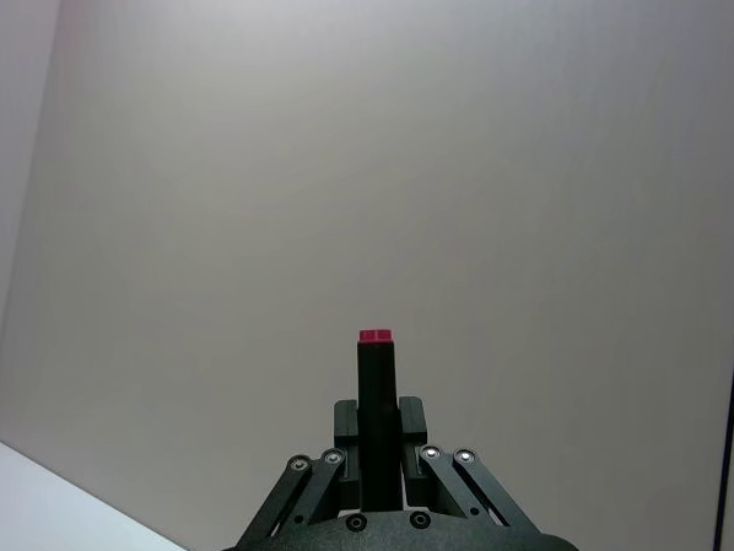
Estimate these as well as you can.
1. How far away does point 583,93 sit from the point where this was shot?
40.1 cm
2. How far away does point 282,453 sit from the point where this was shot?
53.6 cm
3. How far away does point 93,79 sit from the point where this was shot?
60.5 cm
